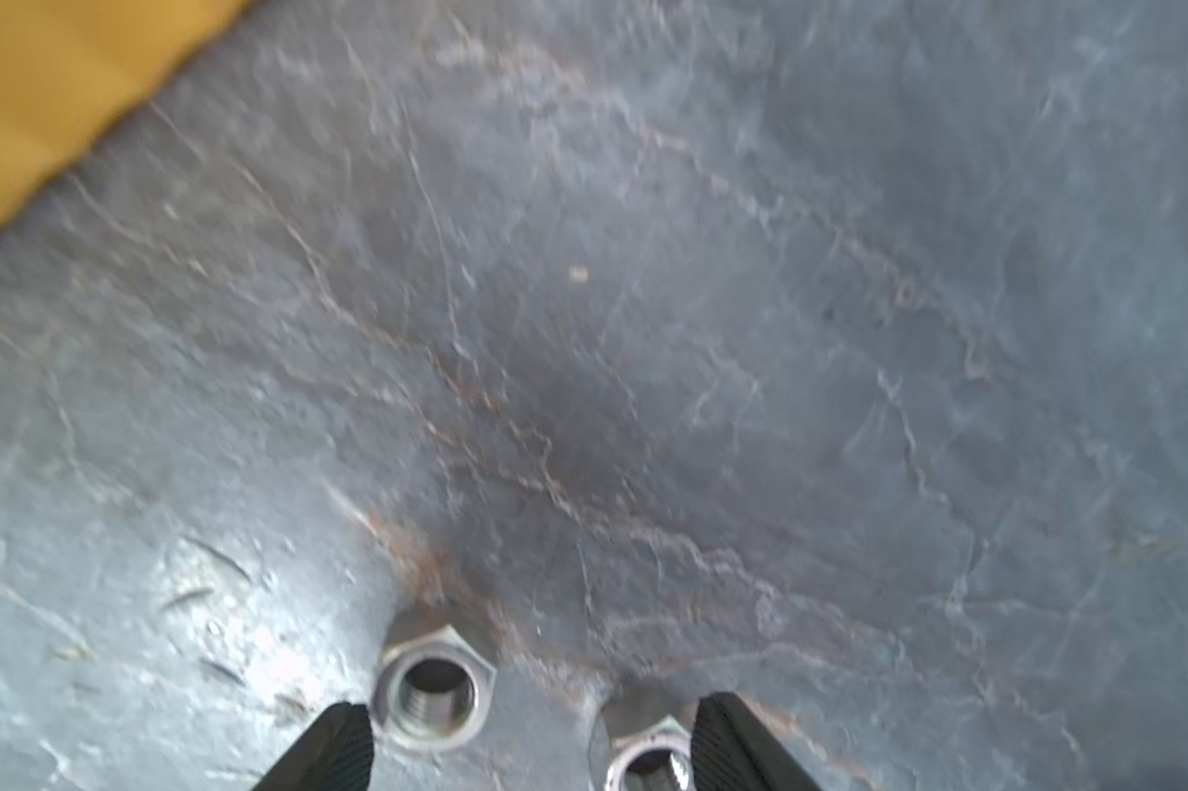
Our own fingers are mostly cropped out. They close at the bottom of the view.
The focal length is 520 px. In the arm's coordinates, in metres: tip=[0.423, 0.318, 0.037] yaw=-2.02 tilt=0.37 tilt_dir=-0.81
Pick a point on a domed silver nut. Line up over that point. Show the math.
Domed silver nut: pixel (643, 725)
Where the gripper would land: (522, 676)
Offset right in the image ≈ 0.024 m
Offset up in the image ≈ -0.007 m
Image right, in the arm's axes = (cos(yaw), sin(yaw)) = (cos(-2.02), sin(-2.02)) = (-0.434, -0.901)
Image up, in the arm's axes = (-sin(yaw), cos(yaw)) = (0.901, -0.434)
Move = offset right × image right + offset up × image up = 0.024 × (-0.434, -0.901) + (-0.007) × (0.901, -0.434) = (-0.017, -0.019) m
New position = tip + move = (0.423, 0.318) + (-0.017, -0.019) = (0.406, 0.299) m
Distance to move = √((-0.017)² + (-0.019)²) = 0.025 m
Lined up to begin with (within 0.02 m)? 0.025 ≥ 0.02, so no
